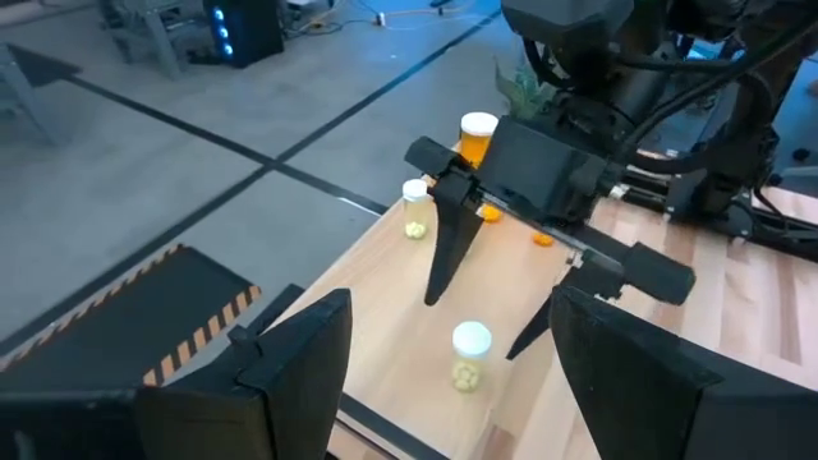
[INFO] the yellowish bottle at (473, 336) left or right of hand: right
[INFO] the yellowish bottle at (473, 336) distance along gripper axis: 15.0 centimeters
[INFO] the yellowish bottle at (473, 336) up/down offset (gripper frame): 11.0 centimeters down
